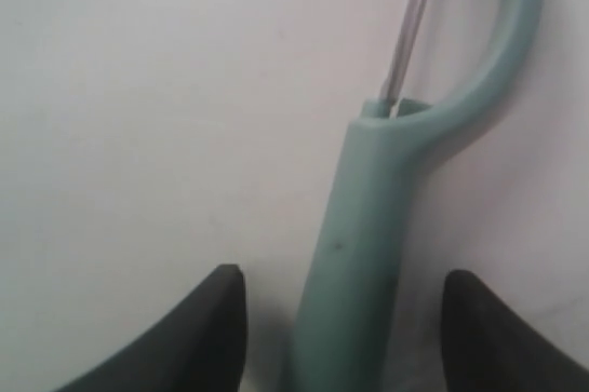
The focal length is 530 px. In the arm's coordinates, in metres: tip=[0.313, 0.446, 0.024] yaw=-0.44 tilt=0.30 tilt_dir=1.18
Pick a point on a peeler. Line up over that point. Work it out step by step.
Peeler: pixel (373, 179)
Where the gripper would land: (351, 317)
Offset right in the image ~ 0.003 m
Offset up in the image ~ 0.033 m
Image right, in the arm's axes = (cos(yaw), sin(yaw)) = (cos(-0.44), sin(-0.44)) = (0.905, -0.426)
Image up, in the arm's axes = (-sin(yaw), cos(yaw)) = (0.426, 0.905)
Move = offset right * image right + offset up * image up = 0.003 * (0.905, -0.426) + 0.033 * (0.426, 0.905) = (0.017, 0.029) m
New position = tip + move = (0.313, 0.446) + (0.017, 0.029) = (0.330, 0.475) m
Distance to move = sqrt(0.017**2 + 0.029**2) = 0.034 m
Lined up to begin with (within 0.02 m)? 0.034 >= 0.02, so no
